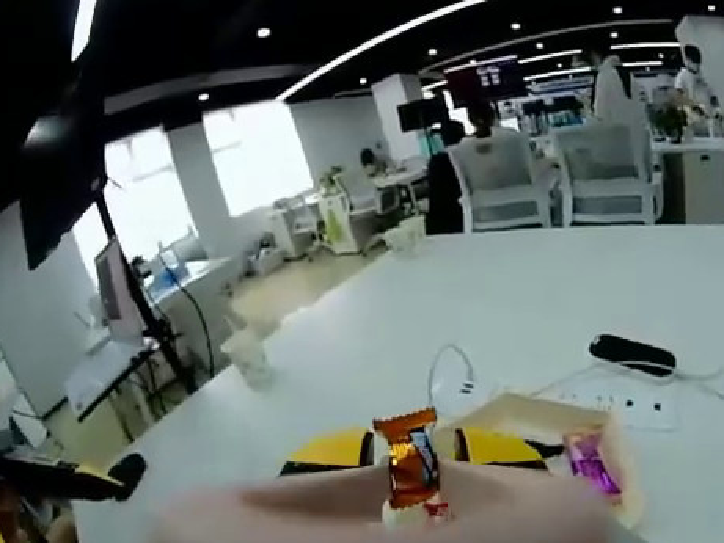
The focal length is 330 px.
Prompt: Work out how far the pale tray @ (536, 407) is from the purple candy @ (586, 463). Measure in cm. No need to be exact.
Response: My estimate is 8 cm.

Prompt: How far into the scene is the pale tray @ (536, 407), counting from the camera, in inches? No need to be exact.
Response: I'd say 11 in.

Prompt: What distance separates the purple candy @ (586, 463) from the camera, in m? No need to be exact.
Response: Maybe 0.19 m.

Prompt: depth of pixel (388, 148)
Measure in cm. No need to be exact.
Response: Pixel (388, 148) sits about 592 cm away.

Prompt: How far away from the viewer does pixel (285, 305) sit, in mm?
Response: 3127 mm or so.

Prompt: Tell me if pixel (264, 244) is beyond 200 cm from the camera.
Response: yes

